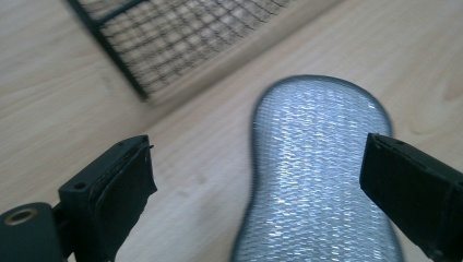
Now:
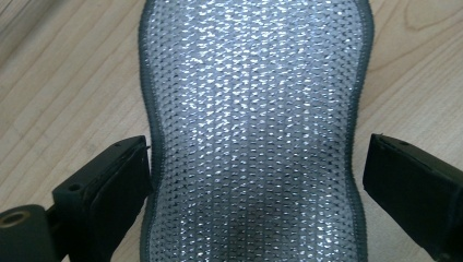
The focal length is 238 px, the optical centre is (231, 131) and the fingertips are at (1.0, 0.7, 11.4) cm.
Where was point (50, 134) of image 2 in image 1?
[177, 167]
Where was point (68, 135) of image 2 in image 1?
[189, 169]
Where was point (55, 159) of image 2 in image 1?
[175, 184]
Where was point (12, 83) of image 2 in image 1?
[160, 131]
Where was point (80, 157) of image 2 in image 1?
[194, 185]
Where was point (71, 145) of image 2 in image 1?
[189, 176]
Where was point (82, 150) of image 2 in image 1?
[196, 180]
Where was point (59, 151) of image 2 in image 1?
[180, 178]
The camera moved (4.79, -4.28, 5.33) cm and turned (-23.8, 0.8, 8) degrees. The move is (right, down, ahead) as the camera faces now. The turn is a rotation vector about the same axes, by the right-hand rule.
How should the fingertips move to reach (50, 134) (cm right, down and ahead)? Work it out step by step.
Match in image 1: (177, 167)
Lens distortion: small
Corrected for the turn = (177, 167) rotated by (23.8, -0.8, -8) degrees = (171, 74)
Shift in x = 171 - 50 = 121 px
Pixels from centre = 171 - 231 = -60 px
Depth = (focal length * move right - pixels from centre * move ahead) / shift = (238 * 4.79 - (-60) * 5.33) / 121 = (1140.02 - (-319.8)) / 121 = 1459.82 / 121 = 12.1 cm
Right of the camera = (x - centre x) * depth / focal length = (50 - 231) * 12.1 / 238 = -9.2 cm
Down from the camera = (y - centre y) * depth / focal length = (134 - 131) * 12.1 / 238 = 0.2 cm
Offset = (right, down, depth) - fingertips = (-9.2, 0.2, 12.1) - (1.0, 0.7, 11.4) = (-10.2, -0.5, 0.7) cm
If I closed now, would that point be between the fingertips? no
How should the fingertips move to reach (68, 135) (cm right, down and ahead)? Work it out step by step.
Match in image 1: (189, 169)
Lens distortion: small
Corrected for the turn = (189, 169) rotated by (23.8, -0.8, -8) degrees = (184, 75)
Shift in x = 184 - 68 = 116 px
Pixels from centre = 184 - 231 = -47 px
Depth = (focal length * move right - pixels from centre * move ahead) / shift = (238 * 4.79 - (-47) * 5.33) / 116 = (1140.02 - (-250.51)) / 116 = 1390.53 / 116 = 12.0 cm
Right of the camera = (x - centre x) * depth / focal length = (68 - 231) * 12.0 / 238 = -8.2 cm
Down from the camera = (y - centre y) * depth / focal length = (135 - 131) * 12.0 / 238 = 0.2 cm
Offset = (right, down, depth) - fingertips = (-8.2, 0.2, 12.0) - (1.0, 0.7, 11.4) = (-9.2, -0.5, 0.6) cm
If I closed now, would that point be between the fingertips? no
